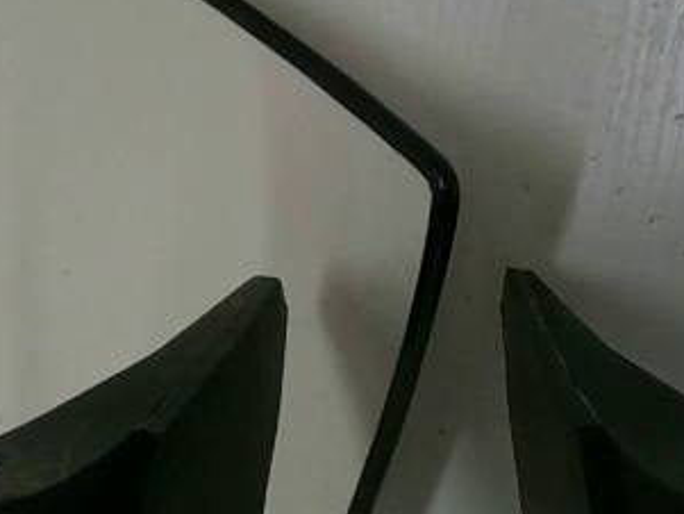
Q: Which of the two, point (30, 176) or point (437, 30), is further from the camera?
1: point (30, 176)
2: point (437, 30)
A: 1
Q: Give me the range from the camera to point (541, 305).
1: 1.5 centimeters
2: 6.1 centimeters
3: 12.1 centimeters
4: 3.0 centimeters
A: 3
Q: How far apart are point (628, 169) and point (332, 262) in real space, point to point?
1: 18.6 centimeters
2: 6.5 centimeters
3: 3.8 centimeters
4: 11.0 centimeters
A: 2
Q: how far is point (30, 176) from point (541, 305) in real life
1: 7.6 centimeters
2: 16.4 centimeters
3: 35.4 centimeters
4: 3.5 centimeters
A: 2
